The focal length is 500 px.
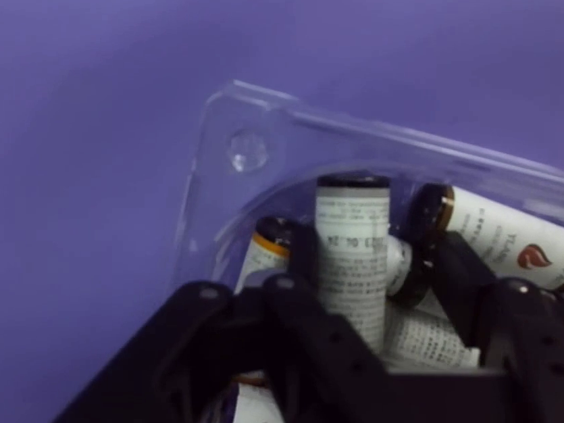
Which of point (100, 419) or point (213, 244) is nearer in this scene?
point (100, 419)

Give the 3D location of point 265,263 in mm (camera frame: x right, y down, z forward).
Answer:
(-5, 17, 165)

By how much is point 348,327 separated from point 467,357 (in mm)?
99

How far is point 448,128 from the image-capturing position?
182mm

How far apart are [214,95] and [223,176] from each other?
6.2 cm

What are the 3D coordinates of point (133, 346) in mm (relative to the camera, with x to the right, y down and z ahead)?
(-30, 27, 100)

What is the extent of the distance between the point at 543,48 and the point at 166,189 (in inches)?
5.71

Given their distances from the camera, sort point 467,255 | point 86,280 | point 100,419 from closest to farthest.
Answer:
point 100,419, point 467,255, point 86,280

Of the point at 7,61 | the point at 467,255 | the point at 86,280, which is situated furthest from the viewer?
the point at 86,280

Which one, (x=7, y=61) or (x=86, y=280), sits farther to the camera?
(x=86, y=280)

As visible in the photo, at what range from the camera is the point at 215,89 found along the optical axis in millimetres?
175

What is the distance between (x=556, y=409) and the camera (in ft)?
0.249

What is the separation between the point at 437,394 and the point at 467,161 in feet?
0.375

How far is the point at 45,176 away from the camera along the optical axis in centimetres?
18.3

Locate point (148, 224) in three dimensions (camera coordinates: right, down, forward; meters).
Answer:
(-0.051, 0.005, 0.190)

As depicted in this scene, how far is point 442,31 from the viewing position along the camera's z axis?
0.171 metres

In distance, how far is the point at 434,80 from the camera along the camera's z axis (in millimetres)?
176

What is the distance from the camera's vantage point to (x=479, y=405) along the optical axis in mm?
88

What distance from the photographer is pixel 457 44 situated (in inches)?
6.80

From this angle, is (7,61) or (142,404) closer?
(142,404)

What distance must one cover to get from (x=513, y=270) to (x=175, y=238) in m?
0.123

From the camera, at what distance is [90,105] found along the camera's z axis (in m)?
0.175
